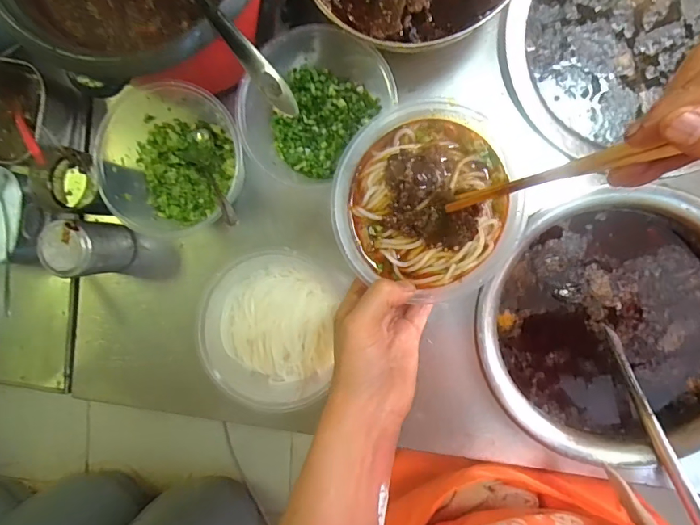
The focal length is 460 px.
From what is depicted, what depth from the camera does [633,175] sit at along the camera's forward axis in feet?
0.78

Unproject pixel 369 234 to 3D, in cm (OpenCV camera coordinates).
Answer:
(1.5, -2.1, 35.4)

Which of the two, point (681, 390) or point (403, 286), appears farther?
point (681, 390)

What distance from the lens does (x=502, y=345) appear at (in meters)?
0.49

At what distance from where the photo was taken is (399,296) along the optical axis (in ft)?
1.06

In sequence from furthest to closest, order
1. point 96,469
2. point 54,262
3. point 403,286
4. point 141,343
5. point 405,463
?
1. point 96,469
2. point 405,463
3. point 141,343
4. point 54,262
5. point 403,286

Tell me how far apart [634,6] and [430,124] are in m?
0.27

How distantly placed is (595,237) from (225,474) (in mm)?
1307

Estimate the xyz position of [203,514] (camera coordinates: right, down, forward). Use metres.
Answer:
(-0.395, 0.680, 1.241)

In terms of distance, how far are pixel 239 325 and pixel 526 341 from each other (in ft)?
0.97

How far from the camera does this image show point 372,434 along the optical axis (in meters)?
0.31

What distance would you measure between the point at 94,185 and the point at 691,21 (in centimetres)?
57.6

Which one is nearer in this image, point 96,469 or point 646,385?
point 646,385

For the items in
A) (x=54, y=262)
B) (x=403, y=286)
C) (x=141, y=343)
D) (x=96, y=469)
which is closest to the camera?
(x=403, y=286)

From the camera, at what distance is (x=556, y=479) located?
0.45m

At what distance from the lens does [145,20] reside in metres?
0.38

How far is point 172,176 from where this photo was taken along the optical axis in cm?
48.2

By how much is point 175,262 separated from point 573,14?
1.560 ft

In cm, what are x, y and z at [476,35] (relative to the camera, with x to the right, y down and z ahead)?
(12.4, -22.2, 45.1)

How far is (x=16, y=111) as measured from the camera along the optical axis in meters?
0.49

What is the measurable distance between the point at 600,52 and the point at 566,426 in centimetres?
36.9

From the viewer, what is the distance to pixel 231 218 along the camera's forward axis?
0.39 meters
